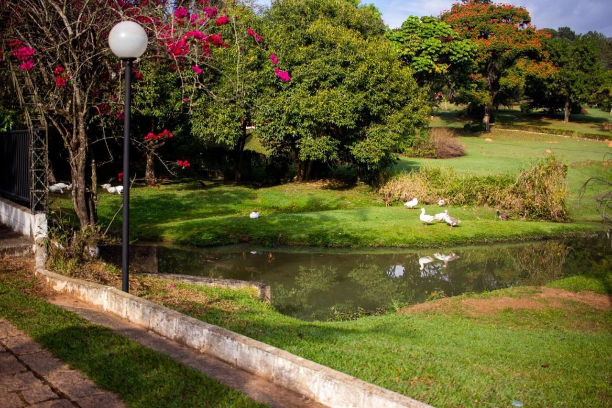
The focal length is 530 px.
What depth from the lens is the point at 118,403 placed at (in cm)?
411

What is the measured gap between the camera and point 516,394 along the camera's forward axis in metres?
4.99

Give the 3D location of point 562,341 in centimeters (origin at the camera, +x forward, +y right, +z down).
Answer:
(773, 371, 200)

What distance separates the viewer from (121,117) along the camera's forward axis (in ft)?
36.0

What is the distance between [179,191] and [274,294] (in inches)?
489

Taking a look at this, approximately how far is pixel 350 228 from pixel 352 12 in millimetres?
12663

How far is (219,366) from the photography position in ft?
16.4

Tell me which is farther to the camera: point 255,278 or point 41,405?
point 255,278

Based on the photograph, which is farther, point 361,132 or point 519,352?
point 361,132

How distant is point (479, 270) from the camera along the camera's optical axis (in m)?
14.3

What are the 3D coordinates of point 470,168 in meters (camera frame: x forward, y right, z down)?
(29.77, 9.20, -2.00)

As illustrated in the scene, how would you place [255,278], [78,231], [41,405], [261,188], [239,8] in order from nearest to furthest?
[41,405]
[78,231]
[255,278]
[239,8]
[261,188]

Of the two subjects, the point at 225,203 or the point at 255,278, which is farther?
the point at 225,203

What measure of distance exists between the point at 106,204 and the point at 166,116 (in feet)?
19.6

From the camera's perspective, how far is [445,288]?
12539 mm

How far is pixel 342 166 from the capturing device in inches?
1174

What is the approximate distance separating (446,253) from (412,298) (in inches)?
191

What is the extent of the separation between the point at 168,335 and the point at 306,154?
1681 centimetres

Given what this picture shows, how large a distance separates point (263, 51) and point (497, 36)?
102 ft

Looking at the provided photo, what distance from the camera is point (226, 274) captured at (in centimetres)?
1284

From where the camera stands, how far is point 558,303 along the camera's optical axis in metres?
10.3

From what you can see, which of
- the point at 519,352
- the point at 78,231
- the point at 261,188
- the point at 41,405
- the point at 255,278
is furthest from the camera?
the point at 261,188

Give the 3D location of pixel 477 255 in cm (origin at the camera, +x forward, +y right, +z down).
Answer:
(1596, 515, 153)
